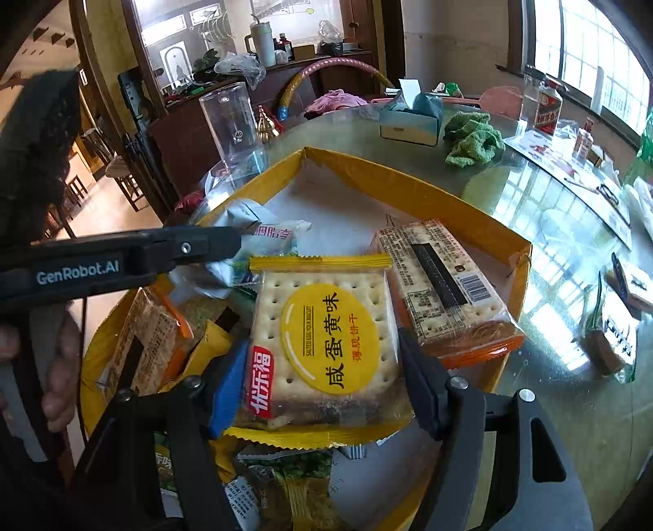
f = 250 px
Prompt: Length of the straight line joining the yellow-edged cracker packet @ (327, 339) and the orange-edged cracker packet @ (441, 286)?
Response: It comes to 70 mm.

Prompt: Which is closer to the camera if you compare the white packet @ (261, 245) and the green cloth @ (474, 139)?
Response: The white packet.

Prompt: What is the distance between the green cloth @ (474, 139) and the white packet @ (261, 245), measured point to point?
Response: Approximately 302 mm.

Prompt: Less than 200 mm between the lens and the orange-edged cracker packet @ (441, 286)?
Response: Yes

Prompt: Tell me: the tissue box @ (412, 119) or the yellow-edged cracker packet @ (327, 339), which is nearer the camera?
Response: The yellow-edged cracker packet is closer.

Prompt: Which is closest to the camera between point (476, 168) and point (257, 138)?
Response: Point (476, 168) is nearer.

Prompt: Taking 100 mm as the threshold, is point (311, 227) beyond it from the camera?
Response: Yes

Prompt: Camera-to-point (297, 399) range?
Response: Maybe 88 mm.

